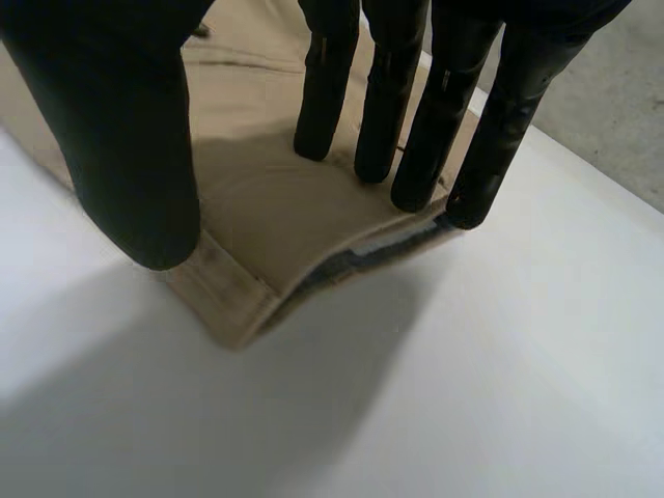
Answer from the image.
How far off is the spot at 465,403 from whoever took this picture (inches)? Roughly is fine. 6 inches
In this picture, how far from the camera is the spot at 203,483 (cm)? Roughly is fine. 10 centimeters
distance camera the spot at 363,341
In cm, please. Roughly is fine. 15 centimeters
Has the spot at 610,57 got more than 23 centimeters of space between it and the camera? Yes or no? yes
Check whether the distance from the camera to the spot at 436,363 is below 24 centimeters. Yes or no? yes
